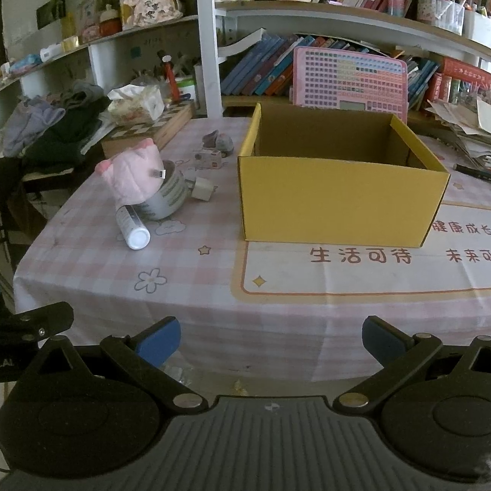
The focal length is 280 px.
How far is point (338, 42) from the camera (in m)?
0.606
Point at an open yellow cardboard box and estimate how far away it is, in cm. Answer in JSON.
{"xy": [336, 199], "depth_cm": 31.2}
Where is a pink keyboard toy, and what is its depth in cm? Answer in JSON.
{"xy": [349, 81], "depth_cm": 62.8}
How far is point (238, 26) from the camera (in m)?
0.724
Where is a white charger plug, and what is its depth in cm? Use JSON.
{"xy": [201, 188], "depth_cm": 40.5}
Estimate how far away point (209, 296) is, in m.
0.300
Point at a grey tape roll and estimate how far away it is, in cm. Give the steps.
Location: (167, 196)
Edge pixels: (148, 219), (181, 171)
Apparent span = √((181 - 148)² + (219 - 171)²) = 58 px
Actual span ≈ 8.2 cm
Distance from the camera = focal length · actual span / apparent span = 280 · 8.2 / 58 = 39.6 cm
